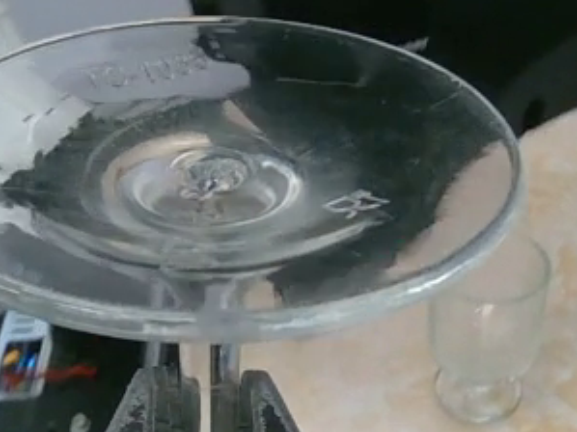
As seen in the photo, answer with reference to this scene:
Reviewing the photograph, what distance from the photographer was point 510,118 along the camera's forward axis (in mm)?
179

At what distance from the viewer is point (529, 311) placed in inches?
19.35

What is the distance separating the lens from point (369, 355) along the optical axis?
0.588 m

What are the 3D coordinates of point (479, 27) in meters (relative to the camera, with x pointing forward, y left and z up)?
(0.184, -0.040, 0.040)

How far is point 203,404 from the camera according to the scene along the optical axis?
0.401 ft

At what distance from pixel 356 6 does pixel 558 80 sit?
4.7 centimetres

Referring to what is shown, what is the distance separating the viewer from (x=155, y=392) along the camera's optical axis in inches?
4.87

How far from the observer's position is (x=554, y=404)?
544 mm

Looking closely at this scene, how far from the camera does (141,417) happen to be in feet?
0.376

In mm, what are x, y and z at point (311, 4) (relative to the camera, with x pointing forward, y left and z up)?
(188, -5, 46)

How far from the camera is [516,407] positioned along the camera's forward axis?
543 millimetres

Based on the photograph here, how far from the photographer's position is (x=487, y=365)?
1.689ft

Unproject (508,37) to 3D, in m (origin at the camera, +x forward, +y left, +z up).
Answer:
(0.185, -0.047, 0.038)
